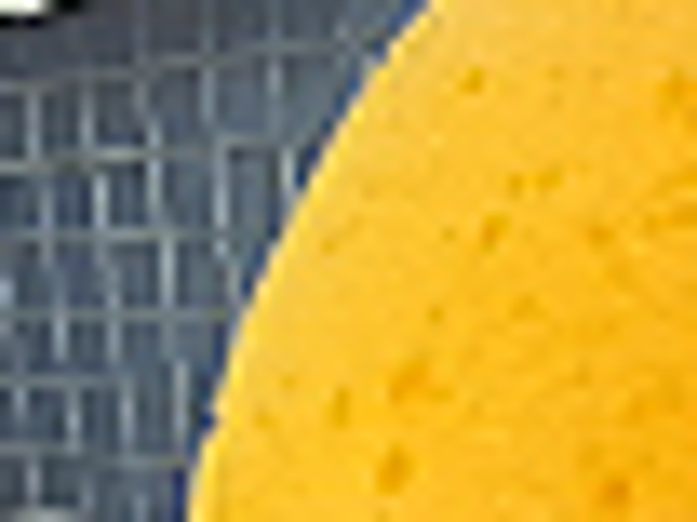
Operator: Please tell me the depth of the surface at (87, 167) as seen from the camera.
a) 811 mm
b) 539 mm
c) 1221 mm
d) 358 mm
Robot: a
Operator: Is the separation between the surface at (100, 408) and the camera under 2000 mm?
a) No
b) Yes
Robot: b
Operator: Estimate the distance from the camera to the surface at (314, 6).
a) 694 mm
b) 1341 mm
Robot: a
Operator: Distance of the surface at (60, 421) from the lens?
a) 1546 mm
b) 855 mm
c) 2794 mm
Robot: b
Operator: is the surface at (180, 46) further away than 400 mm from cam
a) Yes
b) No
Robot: a
